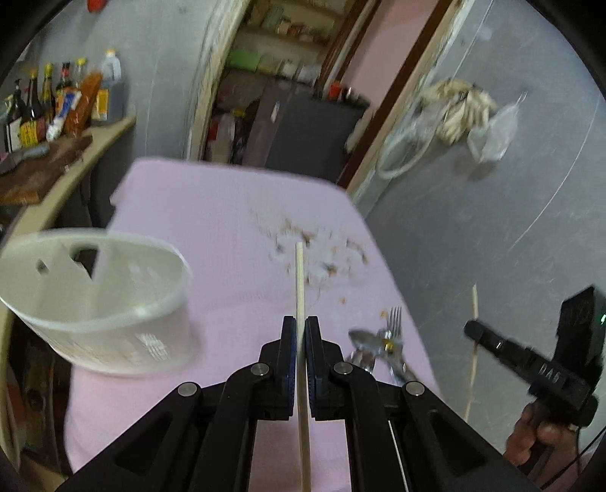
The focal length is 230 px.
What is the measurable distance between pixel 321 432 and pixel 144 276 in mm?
227

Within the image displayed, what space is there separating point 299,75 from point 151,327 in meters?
2.005

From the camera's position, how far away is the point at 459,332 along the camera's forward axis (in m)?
0.640

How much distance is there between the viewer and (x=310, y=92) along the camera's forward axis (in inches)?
38.69

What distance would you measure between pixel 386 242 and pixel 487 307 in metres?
0.546

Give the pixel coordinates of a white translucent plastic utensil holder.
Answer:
(102, 303)

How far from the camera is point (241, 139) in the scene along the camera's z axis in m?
1.549

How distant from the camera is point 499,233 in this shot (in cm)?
51.9

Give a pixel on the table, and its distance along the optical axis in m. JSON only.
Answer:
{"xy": [212, 212], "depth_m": 0.353}

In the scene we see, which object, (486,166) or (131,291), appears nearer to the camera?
(131,291)

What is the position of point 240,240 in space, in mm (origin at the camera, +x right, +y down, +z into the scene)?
(-88, -35, 341)

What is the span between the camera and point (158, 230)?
289mm

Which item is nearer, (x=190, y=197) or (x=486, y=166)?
(x=190, y=197)

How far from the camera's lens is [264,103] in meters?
1.169

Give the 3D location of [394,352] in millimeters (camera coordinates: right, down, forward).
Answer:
(136, 126, 299)

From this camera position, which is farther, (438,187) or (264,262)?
(438,187)

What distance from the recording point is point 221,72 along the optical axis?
0.523 meters

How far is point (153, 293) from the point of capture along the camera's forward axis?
0.175 meters

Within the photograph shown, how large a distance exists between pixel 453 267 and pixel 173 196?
0.831 m
